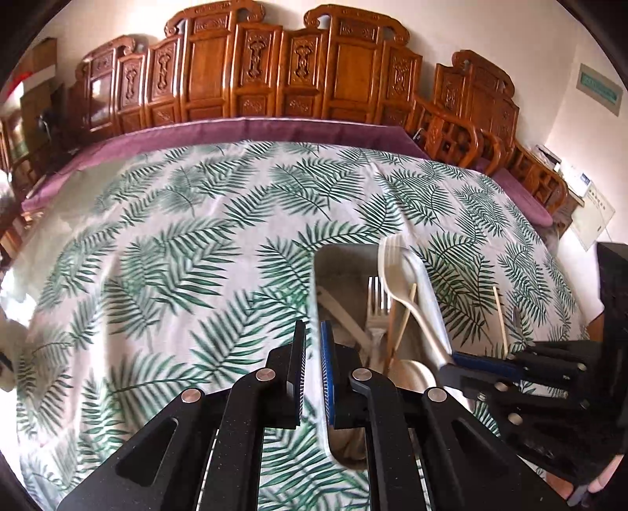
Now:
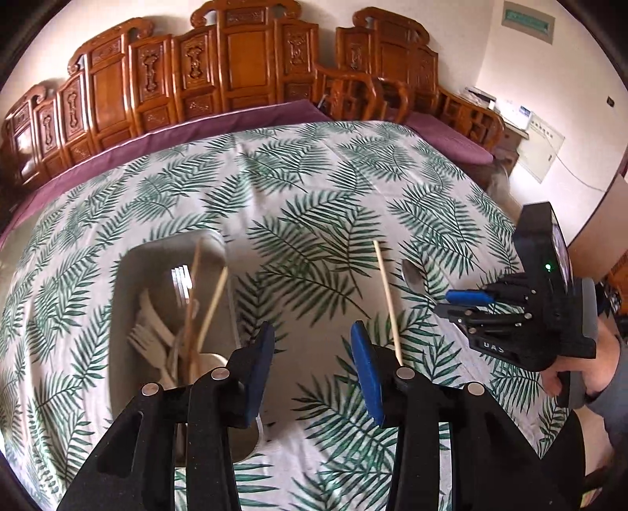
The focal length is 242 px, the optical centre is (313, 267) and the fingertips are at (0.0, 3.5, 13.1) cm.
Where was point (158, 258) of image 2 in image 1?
[349, 262]
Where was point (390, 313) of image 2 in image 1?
[504, 344]
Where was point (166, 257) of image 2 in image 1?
[357, 263]
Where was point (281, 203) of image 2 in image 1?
[427, 236]
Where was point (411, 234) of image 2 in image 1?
[512, 286]
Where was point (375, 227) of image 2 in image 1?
[492, 275]
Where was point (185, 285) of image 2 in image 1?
[382, 294]
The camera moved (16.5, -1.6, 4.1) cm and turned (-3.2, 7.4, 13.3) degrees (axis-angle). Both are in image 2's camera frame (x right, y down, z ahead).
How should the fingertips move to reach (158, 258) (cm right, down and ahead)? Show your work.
Same point in image 1: (349, 262)
Lens distortion: too large to triangulate
Depth ~ 22.3 cm
Right of the camera ~ -16.8 cm
Down from the camera ~ -1.0 cm
From the fingertips = (right, down, depth) - fingertips = (-16.8, -1.0, 22.3) - (0.0, 3.5, 13.1) = (-16.8, -4.5, 9.2) cm
If I closed now, would that point be between the fingertips? no
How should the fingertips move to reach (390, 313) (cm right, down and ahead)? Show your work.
Same point in image 1: (504, 344)
Lens distortion: too large to triangulate
Depth ~ 24.1 cm
Right of the camera ~ 8.0 cm
Down from the camera ~ 4.7 cm
From the fingertips = (right, down, depth) - fingertips = (8.0, 4.7, 24.1) - (0.0, 3.5, 13.1) = (8.0, 1.2, 11.0) cm
If I closed now, would that point be between the fingertips? no
